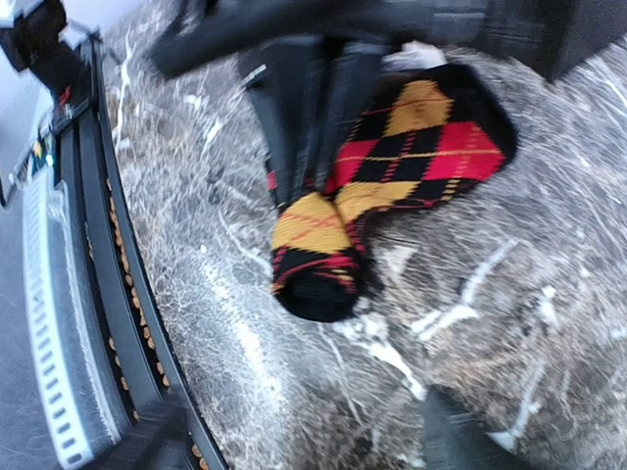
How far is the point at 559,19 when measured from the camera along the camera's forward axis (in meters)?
0.133

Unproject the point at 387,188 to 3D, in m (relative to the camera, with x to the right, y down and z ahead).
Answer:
(0.042, -0.024, 0.166)

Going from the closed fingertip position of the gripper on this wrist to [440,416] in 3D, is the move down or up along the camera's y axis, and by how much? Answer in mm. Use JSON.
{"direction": "down", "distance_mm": 26}

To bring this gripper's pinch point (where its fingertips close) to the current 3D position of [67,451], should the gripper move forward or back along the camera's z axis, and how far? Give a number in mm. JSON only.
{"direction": "back", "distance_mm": 43}

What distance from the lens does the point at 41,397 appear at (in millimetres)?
170

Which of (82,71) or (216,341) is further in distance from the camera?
(82,71)

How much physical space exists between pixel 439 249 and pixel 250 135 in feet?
0.458

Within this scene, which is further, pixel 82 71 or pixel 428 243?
pixel 82 71

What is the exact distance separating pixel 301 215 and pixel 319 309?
0.137ft

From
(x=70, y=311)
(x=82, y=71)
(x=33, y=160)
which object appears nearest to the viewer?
(x=70, y=311)

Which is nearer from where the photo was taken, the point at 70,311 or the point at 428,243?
the point at 428,243

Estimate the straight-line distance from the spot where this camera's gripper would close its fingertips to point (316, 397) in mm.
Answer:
52

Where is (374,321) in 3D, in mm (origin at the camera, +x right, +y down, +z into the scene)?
(32, 39, 148)

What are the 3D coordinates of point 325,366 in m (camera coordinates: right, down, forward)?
(0.010, 0.060, 0.145)

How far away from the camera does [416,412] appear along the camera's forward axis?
12.7cm

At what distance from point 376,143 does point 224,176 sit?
9.5 centimetres

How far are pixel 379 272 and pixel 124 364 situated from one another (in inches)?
6.07

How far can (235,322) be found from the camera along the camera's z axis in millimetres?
164

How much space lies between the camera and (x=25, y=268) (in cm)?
22.5

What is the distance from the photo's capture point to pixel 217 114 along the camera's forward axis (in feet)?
0.769

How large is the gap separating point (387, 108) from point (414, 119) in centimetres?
1.8

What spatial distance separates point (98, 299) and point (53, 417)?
0.309 feet

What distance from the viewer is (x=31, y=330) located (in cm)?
19.6

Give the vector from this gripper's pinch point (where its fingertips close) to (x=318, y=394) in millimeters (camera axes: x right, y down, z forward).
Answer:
(6, 20, 47)

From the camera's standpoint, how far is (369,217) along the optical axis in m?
0.170

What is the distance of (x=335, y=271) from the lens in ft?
0.424

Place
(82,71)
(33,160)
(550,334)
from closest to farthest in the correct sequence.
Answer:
(550,334) → (33,160) → (82,71)
